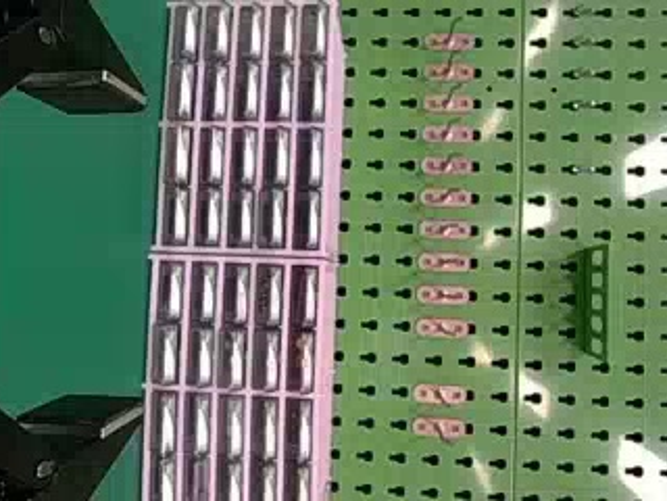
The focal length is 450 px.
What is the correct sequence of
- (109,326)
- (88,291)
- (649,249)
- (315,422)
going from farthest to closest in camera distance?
(649,249) > (315,422) > (109,326) > (88,291)

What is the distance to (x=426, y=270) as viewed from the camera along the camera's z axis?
0.69 m

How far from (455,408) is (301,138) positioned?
0.45 m

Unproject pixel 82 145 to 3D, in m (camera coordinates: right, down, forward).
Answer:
(-0.248, -0.104, 0.454)

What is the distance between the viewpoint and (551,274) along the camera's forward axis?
664 mm

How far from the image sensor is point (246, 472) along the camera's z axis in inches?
21.38

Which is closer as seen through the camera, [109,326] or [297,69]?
[109,326]

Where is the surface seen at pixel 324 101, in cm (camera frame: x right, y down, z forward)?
(-1.1, -18.4, 55.8)

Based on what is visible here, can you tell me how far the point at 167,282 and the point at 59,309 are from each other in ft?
0.47

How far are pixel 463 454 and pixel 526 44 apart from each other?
25.04 inches

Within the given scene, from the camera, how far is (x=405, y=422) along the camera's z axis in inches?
27.15

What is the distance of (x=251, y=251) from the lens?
22.05 inches

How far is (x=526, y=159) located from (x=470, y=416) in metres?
0.40

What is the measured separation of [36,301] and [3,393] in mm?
80

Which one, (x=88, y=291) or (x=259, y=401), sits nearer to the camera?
(x=88, y=291)

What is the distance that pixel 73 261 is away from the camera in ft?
1.48

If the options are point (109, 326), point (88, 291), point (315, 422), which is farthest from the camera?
point (315, 422)

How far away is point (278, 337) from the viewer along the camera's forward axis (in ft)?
1.79

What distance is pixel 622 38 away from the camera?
0.67 meters

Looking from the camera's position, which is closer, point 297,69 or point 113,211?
point 113,211

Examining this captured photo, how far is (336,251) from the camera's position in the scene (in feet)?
2.22

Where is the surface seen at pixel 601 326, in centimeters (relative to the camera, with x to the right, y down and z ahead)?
(37.9, 10.8, 61.7)

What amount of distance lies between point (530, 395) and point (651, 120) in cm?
45.8
